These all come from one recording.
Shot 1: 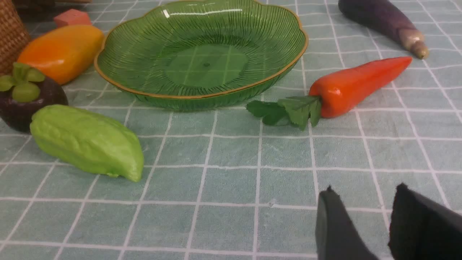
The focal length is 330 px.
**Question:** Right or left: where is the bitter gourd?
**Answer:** left

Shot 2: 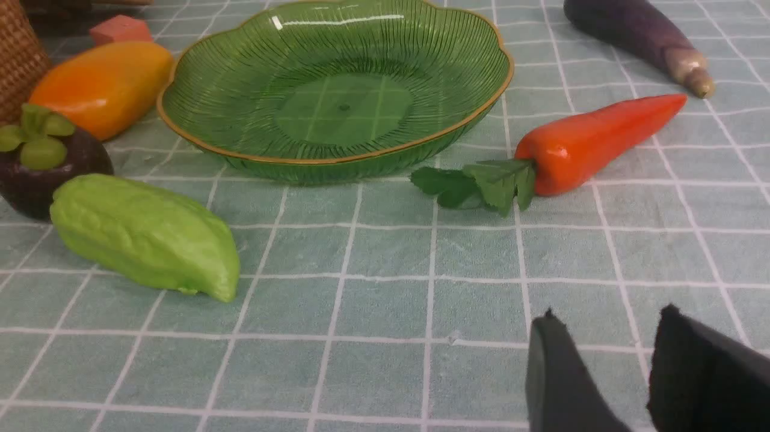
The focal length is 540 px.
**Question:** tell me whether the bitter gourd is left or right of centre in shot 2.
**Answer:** left

